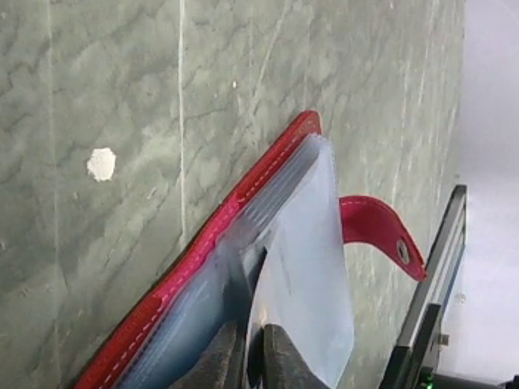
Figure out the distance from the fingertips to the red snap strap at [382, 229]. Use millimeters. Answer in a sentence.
The red snap strap at [382, 229] is located 86 mm from the end effector's fingertips.
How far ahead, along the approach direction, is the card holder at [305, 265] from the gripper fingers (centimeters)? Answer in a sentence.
In the gripper's forward direction, the gap from the tips to the card holder at [305, 265] measures 3.8 cm.
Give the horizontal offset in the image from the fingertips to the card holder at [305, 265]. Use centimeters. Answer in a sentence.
The off-center distance of the card holder at [305, 265] from the gripper centerline is 1.4 cm right.
